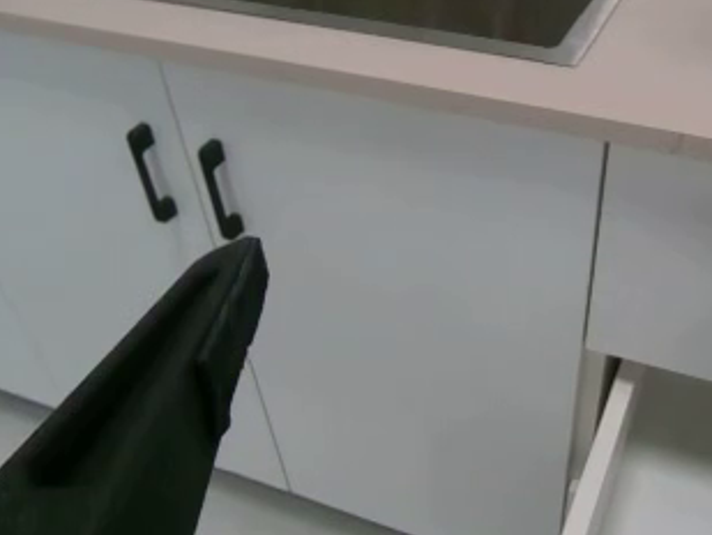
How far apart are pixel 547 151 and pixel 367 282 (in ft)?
0.766

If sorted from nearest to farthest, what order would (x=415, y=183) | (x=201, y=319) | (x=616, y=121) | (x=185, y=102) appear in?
(x=201, y=319), (x=616, y=121), (x=415, y=183), (x=185, y=102)

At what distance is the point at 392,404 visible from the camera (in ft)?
2.617

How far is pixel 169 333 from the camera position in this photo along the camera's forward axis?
0.108 meters

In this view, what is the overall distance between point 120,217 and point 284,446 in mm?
330

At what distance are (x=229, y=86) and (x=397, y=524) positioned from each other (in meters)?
0.577

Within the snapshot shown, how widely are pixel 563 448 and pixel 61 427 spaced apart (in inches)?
27.11

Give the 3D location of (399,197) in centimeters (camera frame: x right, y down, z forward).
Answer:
(3.6, -5.7, 62.5)

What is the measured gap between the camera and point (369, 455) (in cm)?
87.6

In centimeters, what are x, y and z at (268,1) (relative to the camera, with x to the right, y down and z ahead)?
(-11.2, -35.2, 106.2)

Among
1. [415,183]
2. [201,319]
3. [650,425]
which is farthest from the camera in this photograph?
[650,425]

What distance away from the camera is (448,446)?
79.8 cm

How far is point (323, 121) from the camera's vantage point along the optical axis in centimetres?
61.2

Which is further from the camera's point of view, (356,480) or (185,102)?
(356,480)

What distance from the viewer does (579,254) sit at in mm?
573

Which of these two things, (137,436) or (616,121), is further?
(616,121)

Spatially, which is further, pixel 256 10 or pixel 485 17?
pixel 485 17

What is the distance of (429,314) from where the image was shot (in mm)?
691

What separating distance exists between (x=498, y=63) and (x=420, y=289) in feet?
0.701

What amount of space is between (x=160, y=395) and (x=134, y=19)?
626mm

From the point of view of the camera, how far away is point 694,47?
0.560 m

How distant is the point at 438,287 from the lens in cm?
66.5

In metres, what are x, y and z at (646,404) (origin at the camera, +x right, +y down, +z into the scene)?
(0.309, 0.148, 0.770)
